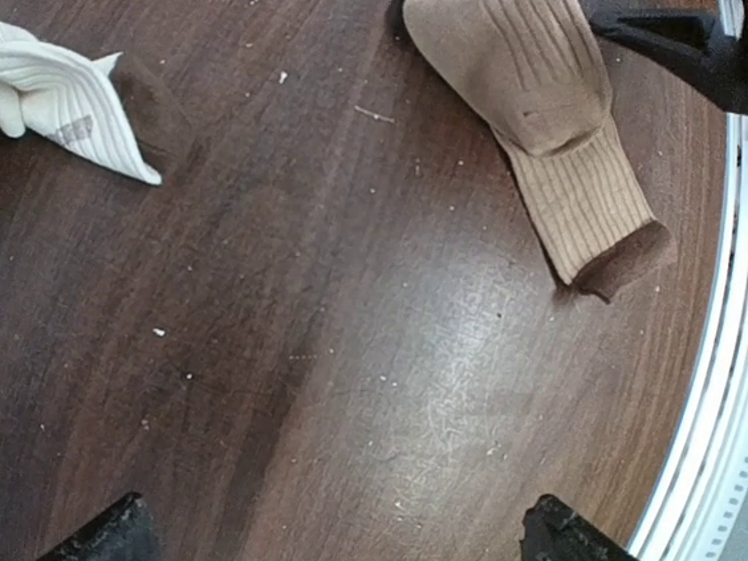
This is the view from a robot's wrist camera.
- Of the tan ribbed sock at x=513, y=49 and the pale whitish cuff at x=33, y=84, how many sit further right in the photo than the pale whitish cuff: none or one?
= one
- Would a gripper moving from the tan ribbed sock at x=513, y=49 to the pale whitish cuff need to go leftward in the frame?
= yes
